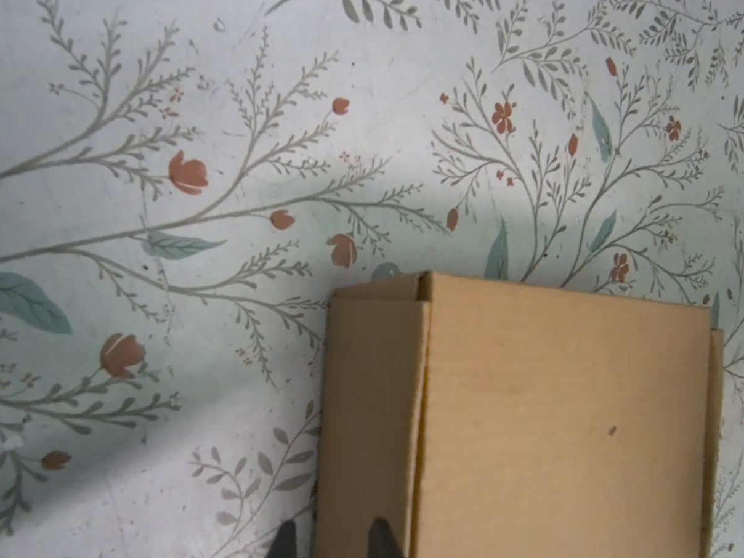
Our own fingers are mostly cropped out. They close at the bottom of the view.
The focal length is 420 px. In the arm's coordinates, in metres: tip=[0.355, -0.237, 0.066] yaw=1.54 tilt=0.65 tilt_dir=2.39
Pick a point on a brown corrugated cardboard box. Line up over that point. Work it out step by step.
Brown corrugated cardboard box: pixel (522, 409)
Where the gripper would land: (267, 470)
Error right in the picture ≈ 0.056 m
Error up in the picture ≈ 0.024 m
Picture right, in the arm's axes = (cos(yaw), sin(yaw)) = (cos(1.54), sin(1.54)) = (0.031, 1.000)
Picture up, in the arm's axes = (-sin(yaw), cos(yaw)) = (-1.000, 0.031)
Move = error right × picture right + error up × picture up = 0.056 × (0.031, 1.000) + 0.024 × (-1.000, 0.031) = (-0.022, 0.057) m
Goal = tip + move = (0.355, -0.237) + (-0.022, 0.057) = (0.333, -0.180) m
Length of the move = √((-0.022)² + 0.057²) = 0.061 m
Lined up before moving (within 0.02 m)? 0.061 ≥ 0.02, so no
